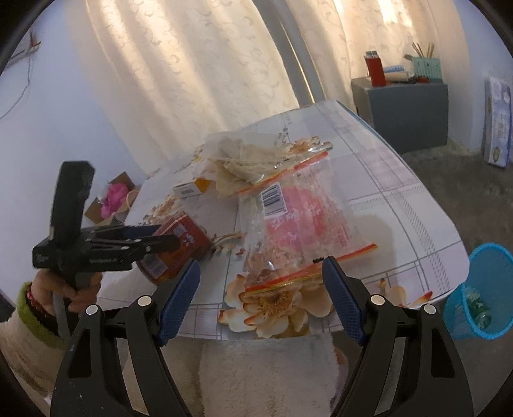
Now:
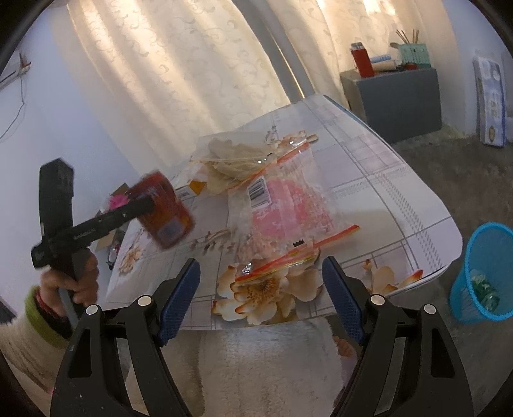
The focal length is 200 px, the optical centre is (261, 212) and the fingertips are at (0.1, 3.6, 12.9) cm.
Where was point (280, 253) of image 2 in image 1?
[294, 265]
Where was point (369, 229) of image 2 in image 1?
[385, 248]
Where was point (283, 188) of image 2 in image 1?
[300, 197]
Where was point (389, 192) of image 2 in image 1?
[404, 211]
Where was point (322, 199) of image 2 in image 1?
[339, 212]
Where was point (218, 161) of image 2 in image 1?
[229, 161]
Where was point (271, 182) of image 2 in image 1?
[286, 190]
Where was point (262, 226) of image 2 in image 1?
[276, 236]
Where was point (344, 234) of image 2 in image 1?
[361, 251]
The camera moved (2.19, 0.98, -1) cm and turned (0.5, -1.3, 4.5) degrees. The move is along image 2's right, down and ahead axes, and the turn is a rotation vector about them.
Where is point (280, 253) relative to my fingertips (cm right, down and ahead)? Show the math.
Match in image 1: (294, 265)
Lens distortion: small
Corrected for the turn = (294, 265) rotated by (-0.5, 1.3, -4.5) degrees = (303, 264)
Shift in x = 303 - 280 = 23 px
Pixels from centre = 303 - 261 = 42 px
Depth = (focal length * move right - pixels from centre * move ahead) / shift = (200 * 2.19 - 42 * (-1)) / 23 = (438 - (-42)) / 23 = 480 / 23 = 20.9 cm
Right of the camera = (x - centre x) * depth / focal length = (280 - 261) * 20.9 / 200 = 2.0 cm
Down from the camera = (y - centre y) * depth / focal length = (253 - 212) * 20.9 / 200 = 4.3 cm
Offset = (right, down, depth) - fingertips = (2.0, 4.3, 20.9) - (0.1, 3.6, 12.9) = (1.9, 0.7, 8.0) cm
Between the fingers? no
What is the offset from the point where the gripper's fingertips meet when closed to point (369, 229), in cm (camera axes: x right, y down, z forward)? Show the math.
Match in image 1: (385, 248)
Lens distortion: too large to triangulate
Depth ~ 17.2 cm
Right of the camera ~ 10.4 cm
Down from the camera ~ 1.6 cm
Offset = (right, down, depth) - fingertips = (10.4, 1.6, 17.2) - (0.1, 3.6, 12.9) = (10.3, -2.0, 4.3) cm
Between the fingers? no
